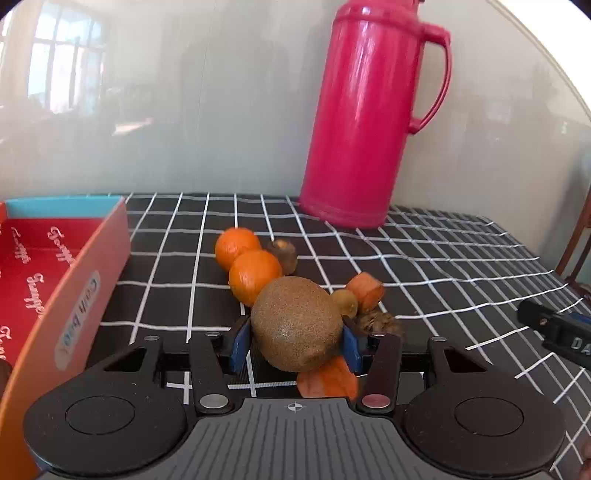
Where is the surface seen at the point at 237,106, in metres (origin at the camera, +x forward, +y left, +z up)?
(0.363, 0.087, 0.221)

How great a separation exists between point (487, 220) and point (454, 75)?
34.3 cm

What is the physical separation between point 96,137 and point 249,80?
262mm

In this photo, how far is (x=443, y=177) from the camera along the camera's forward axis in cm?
49.5

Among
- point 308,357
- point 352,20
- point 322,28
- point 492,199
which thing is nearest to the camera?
point 308,357

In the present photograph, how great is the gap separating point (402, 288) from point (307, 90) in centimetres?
31.9

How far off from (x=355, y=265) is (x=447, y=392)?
8.89 inches

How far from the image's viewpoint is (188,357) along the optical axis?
90 mm

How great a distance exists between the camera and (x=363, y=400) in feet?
0.201

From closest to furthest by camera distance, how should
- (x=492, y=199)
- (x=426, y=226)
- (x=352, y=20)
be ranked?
1. (x=352, y=20)
2. (x=426, y=226)
3. (x=492, y=199)

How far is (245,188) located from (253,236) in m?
0.229

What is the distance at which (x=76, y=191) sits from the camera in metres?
0.356

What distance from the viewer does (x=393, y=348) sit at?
8.9 cm

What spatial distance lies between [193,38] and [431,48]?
0.403 meters

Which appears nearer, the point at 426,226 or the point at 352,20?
the point at 352,20

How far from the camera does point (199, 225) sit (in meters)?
0.303

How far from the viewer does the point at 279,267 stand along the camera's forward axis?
0.661 ft

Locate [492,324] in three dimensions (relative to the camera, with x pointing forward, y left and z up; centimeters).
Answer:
(22.6, -20.4, -7.2)

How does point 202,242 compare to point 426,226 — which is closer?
point 202,242

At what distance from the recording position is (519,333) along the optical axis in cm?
21.4

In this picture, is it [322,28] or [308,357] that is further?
[322,28]

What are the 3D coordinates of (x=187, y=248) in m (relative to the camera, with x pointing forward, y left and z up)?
(0.259, 0.107, 0.006)

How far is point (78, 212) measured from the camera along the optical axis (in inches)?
7.81
